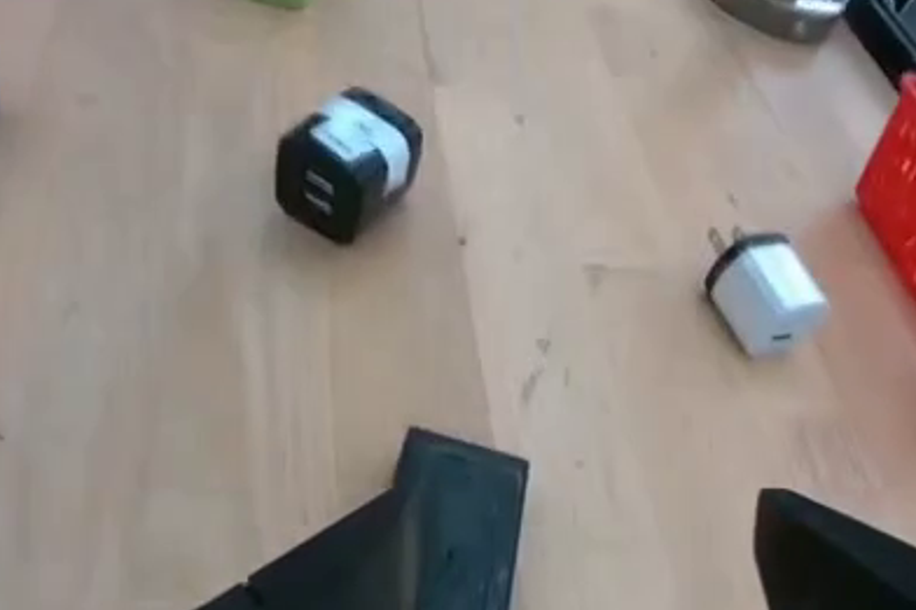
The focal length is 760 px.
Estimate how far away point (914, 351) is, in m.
0.32
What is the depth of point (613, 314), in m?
0.27
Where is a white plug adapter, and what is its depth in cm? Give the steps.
Pixel: (765, 295)
Edge pixels: (731, 240), (794, 341)
Size in pixels = √((794 − 731)² + (341 − 240)²) = 119 px
True size ≈ 4.3 cm
Distance = focal length × true size / size in pixels = 760 × 4.3 / 119 = 27.5 cm
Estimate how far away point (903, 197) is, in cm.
33.5
